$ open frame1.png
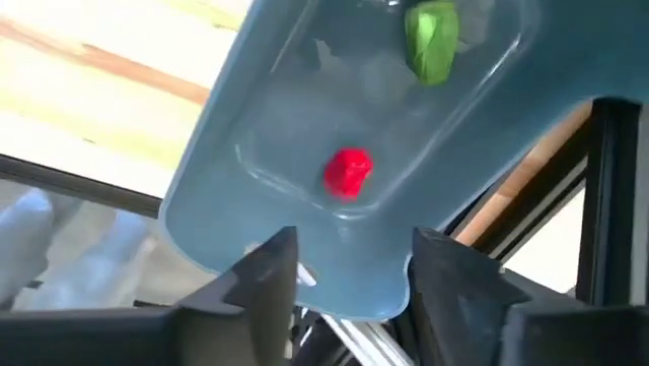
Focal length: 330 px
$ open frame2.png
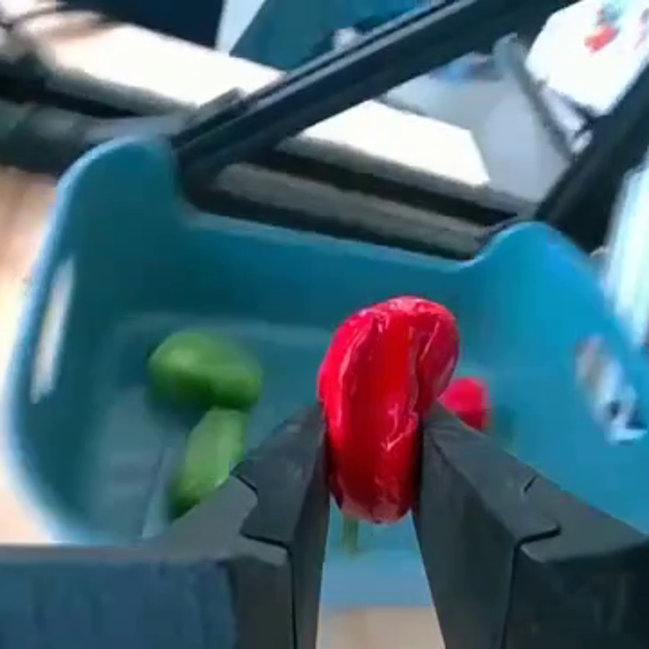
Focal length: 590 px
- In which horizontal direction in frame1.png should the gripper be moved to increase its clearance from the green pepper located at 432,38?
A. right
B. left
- B
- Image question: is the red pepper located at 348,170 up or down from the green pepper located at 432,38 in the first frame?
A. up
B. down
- B
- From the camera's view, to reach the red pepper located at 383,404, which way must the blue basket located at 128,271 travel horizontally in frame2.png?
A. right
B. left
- A
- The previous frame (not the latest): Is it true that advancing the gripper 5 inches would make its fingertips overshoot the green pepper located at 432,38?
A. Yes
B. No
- A
